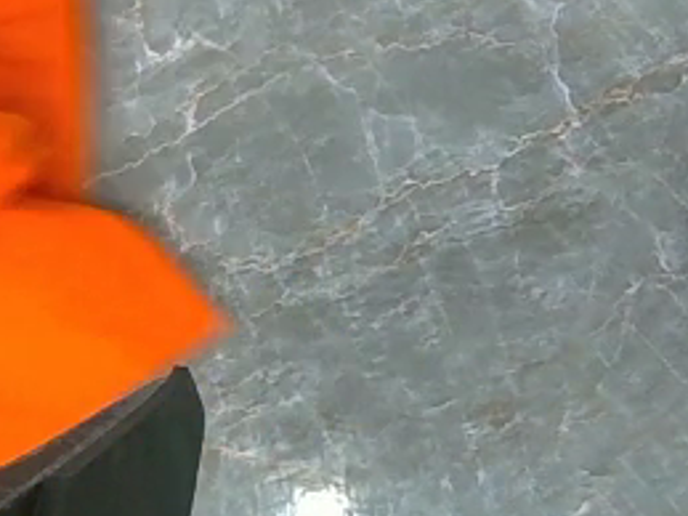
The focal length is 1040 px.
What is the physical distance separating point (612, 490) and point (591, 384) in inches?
1.35

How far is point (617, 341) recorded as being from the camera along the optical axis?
32.8cm

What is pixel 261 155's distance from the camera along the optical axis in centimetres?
37.9

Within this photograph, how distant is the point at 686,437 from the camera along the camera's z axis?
317 millimetres

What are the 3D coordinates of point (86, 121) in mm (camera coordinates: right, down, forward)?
(-94, -51, 403)

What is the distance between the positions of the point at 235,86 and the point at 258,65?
0.038 ft

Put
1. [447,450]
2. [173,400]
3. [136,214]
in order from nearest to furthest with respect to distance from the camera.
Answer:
[173,400] → [447,450] → [136,214]

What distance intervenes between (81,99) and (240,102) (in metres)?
0.063

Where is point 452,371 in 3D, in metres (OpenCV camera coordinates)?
(0.037, 0.037, 0.344)

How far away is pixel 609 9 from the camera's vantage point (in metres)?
0.347

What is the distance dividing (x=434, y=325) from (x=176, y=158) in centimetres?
11.5

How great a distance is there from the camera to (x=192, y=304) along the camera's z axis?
0.375 m

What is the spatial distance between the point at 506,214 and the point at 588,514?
0.102 metres

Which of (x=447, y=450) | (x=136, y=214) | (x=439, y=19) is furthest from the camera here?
(x=136, y=214)

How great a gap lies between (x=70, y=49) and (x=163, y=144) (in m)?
0.055

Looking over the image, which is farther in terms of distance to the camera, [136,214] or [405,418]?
[136,214]

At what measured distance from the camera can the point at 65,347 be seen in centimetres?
36.9

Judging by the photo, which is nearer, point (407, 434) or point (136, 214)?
point (407, 434)

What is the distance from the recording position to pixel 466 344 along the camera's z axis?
344 mm

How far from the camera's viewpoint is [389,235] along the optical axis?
0.359 meters

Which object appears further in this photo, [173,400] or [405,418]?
[405,418]

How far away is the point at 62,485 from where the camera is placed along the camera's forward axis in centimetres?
10.9

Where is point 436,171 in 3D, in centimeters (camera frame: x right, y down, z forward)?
(3.3, -3.0, 35.7)
